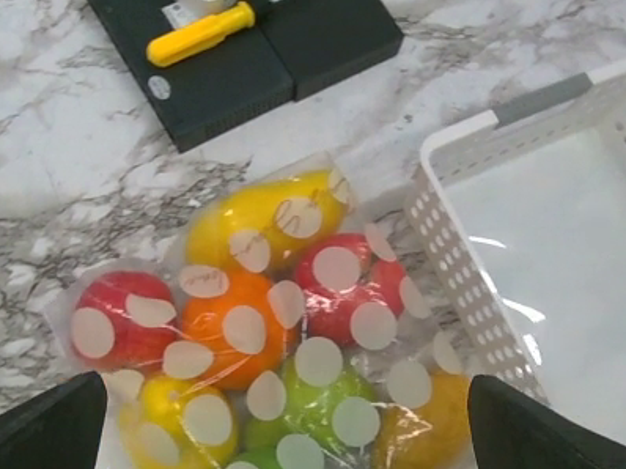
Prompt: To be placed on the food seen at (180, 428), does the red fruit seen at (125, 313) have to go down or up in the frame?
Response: Down

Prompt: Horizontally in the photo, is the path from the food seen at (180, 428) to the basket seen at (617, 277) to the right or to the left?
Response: Right

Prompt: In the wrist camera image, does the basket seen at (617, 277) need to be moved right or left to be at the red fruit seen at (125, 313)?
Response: Left

